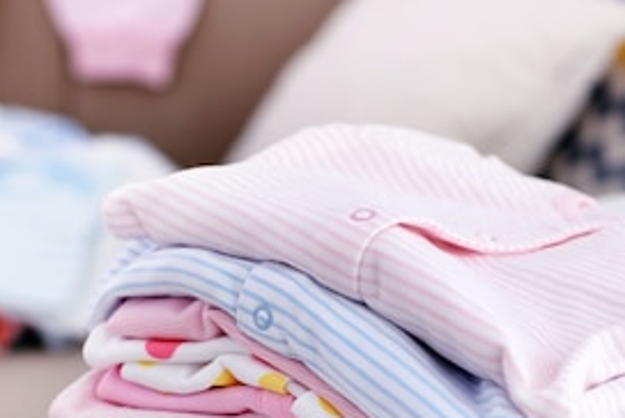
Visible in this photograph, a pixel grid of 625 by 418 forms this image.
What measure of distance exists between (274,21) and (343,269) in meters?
1.12

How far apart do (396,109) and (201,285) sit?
0.70 meters

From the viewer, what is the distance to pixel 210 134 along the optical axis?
1.82 m

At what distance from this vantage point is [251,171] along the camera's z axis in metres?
0.79

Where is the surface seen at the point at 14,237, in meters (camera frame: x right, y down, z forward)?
(-0.30, 0.03, 1.47)

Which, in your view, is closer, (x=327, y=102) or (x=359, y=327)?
(x=359, y=327)

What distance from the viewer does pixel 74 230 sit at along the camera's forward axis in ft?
4.83

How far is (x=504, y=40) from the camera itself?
1.43 meters

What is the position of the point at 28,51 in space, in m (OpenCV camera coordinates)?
(-0.35, -0.20, 1.85)

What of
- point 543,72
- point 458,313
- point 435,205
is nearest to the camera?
point 458,313

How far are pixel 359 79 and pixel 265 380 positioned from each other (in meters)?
0.77

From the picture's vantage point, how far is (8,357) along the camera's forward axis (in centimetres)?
149

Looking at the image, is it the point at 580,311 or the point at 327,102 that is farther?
the point at 327,102

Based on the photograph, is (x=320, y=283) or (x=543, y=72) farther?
(x=543, y=72)

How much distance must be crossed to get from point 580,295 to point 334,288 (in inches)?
4.6

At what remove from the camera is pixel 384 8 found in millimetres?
1560

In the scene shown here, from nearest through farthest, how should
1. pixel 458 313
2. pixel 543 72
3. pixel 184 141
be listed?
pixel 458 313, pixel 543 72, pixel 184 141

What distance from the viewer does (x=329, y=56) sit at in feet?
5.05

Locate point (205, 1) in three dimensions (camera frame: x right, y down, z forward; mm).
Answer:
(-129, -249, 1797)

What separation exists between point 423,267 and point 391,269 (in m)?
0.02

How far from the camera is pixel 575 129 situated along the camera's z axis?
5.03 feet

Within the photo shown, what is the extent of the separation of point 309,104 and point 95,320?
706mm

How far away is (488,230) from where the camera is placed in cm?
77
